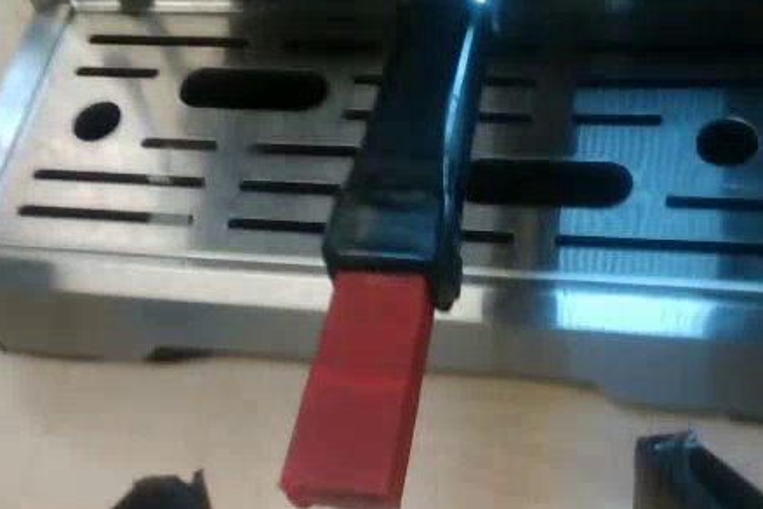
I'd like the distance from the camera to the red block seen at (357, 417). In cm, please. Roughly 20.0 cm from the viewpoint.
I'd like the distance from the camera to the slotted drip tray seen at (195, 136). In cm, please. Roughly 37.9 cm from the viewpoint.
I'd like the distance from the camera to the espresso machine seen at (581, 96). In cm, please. Roughly 35.6 cm from the viewpoint.
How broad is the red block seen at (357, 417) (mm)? It's about 22 mm across.
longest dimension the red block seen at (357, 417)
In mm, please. My estimate is 48 mm.
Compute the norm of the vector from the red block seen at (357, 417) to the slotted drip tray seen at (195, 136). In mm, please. It comes to 206 mm.
